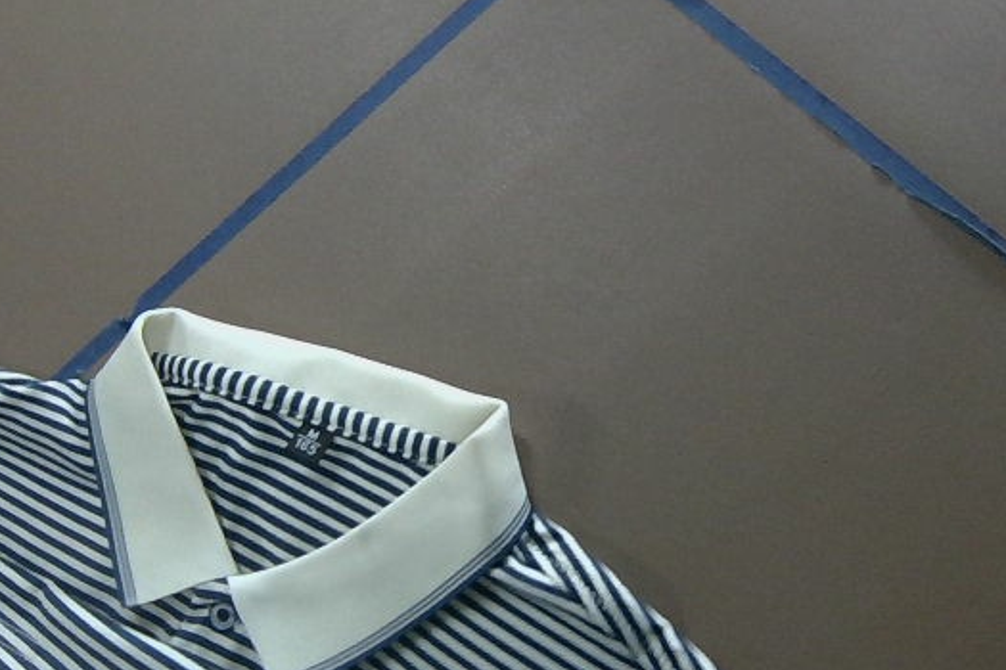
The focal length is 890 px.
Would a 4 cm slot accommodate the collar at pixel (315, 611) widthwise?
no

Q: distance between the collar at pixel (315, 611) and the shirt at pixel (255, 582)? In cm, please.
2.4 cm

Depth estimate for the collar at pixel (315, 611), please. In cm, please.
Its depth is about 30.2 cm.

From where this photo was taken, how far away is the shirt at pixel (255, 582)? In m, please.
I'd say 0.306 m.

